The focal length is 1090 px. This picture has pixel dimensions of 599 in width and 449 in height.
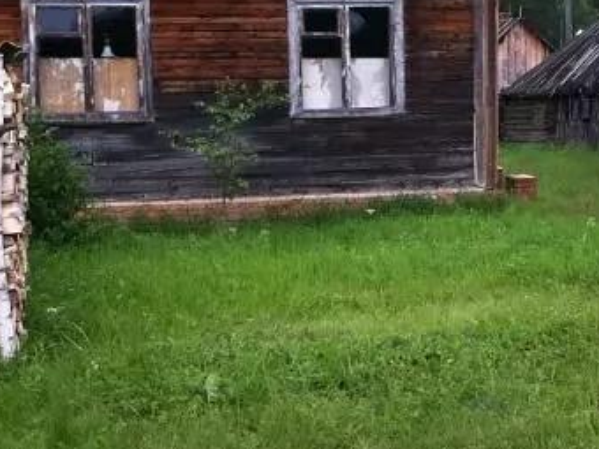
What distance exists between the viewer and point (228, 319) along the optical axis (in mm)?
7413

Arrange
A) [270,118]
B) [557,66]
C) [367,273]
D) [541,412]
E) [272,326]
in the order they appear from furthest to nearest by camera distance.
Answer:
1. [557,66]
2. [270,118]
3. [367,273]
4. [272,326]
5. [541,412]

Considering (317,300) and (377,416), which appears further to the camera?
(317,300)

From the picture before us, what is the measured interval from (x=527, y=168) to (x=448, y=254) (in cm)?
1301

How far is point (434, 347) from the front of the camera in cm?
657

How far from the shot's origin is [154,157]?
1262 cm

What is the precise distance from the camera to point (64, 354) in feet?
22.1

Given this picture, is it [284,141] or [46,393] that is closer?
[46,393]

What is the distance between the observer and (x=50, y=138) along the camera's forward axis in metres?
10.5

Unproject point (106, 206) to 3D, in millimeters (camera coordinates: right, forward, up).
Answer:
(-2086, 12228, 204)

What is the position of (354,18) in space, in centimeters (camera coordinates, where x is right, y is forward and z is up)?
(65, 1276, 244)

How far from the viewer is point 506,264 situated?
8.82 meters

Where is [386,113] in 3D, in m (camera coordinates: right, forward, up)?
(1.03, 12.82, 1.32)

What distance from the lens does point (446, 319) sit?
716 cm

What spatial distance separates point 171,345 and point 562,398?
2.38 m

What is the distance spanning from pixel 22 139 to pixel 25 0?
17.9 feet

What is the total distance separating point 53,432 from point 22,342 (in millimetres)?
1512

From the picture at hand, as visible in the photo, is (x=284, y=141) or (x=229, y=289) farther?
(x=284, y=141)

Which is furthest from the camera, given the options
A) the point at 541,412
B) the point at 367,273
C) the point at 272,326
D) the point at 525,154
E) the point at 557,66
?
the point at 557,66

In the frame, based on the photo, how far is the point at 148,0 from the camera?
12.4 metres

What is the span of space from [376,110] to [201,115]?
2.03m

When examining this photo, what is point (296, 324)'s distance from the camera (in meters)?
7.20

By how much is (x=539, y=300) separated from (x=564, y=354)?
1177mm
